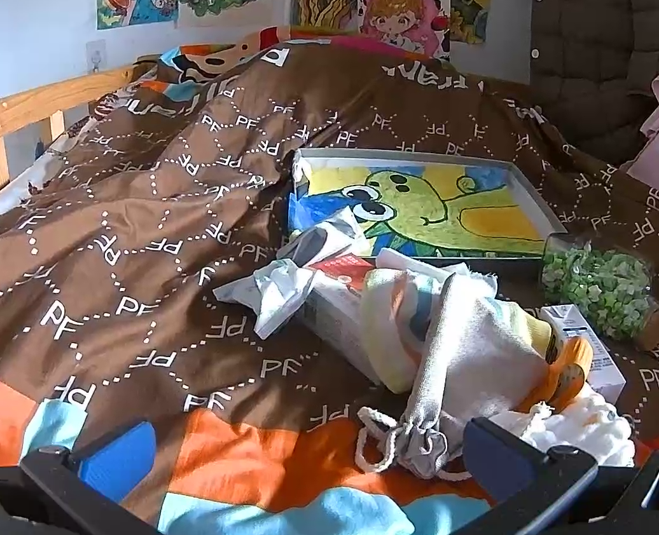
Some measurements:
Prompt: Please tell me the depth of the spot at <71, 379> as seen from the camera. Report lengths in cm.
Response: About 29.7 centimeters.

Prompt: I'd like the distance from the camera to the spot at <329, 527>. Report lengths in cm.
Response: About 23.4 centimeters.

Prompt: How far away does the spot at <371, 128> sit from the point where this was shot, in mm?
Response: Around 780 millimeters.

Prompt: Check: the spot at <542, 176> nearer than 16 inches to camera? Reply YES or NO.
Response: NO

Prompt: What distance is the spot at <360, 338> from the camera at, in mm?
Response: Roughly 388 millimeters.

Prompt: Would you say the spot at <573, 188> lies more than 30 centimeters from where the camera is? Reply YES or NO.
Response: YES

